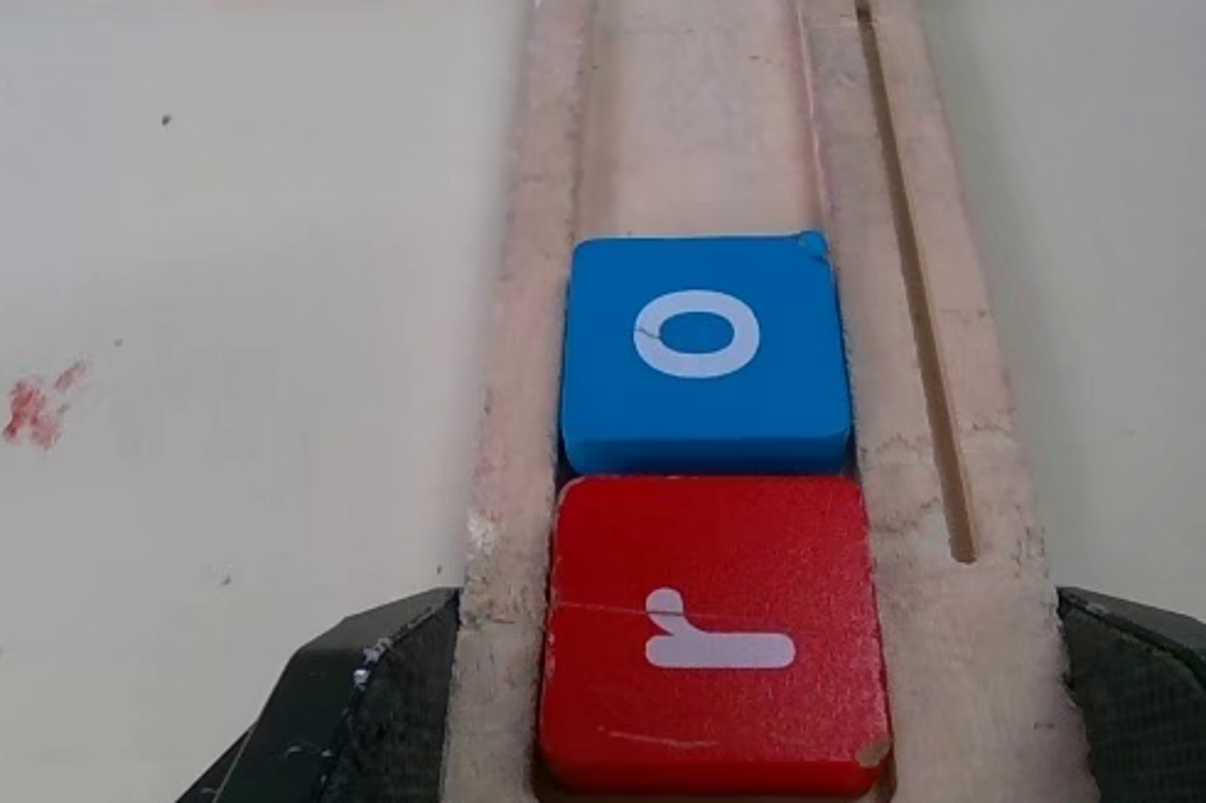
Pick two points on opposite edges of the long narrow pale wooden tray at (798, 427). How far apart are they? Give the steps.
Real span: about 6.0 cm
Edge pixels: (480, 427), (1013, 427)
Span in pixels = 1013 - 480 = 533 px
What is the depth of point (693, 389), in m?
0.10
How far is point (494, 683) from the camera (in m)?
0.09
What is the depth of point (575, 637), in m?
0.09
